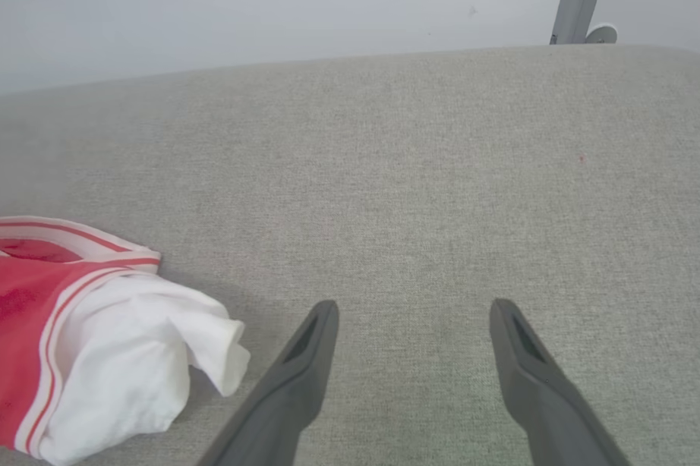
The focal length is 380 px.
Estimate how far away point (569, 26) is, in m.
0.510
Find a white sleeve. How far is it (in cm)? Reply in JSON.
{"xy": [148, 327], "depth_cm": 15.7}
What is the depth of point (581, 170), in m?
0.245
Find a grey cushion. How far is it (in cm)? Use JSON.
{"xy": [593, 183], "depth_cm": 23.9}
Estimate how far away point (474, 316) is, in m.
0.195
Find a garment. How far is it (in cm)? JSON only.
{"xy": [63, 336], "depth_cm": 16.3}
